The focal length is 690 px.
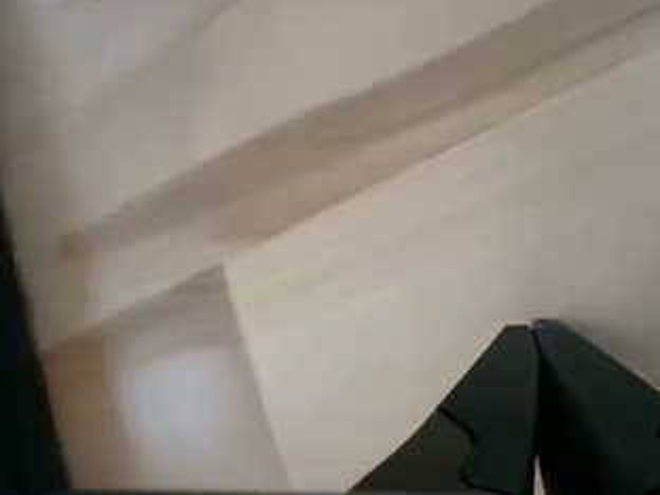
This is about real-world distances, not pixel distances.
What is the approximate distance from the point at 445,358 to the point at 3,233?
0.118m

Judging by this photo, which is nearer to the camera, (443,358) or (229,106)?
(443,358)

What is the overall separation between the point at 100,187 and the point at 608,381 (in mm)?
126

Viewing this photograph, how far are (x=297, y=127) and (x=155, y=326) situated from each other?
54mm

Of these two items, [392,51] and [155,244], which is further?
[155,244]

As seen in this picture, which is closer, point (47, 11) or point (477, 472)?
point (477, 472)

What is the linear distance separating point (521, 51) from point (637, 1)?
21 mm

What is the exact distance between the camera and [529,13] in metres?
0.114

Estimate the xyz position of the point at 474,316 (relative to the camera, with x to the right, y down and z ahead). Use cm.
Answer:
(2.5, 1.2, 11.7)

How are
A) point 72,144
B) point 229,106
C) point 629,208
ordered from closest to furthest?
point 629,208
point 229,106
point 72,144

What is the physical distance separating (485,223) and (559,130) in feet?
0.067

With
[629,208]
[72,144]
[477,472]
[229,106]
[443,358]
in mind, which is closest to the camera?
[477,472]

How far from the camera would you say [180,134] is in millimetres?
153

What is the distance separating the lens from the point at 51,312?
0.568 ft

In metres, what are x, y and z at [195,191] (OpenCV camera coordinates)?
(-0.028, -0.012, 0.151)

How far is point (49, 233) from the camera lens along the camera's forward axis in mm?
174

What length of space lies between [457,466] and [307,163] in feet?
0.280

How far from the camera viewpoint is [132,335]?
15.9cm

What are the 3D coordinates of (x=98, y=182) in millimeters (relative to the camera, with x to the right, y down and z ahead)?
(-52, -15, 166)

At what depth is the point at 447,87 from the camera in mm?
122

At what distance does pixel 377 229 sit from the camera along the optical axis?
12.8 centimetres

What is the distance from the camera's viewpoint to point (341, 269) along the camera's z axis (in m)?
0.131

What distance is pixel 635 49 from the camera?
0.342ft
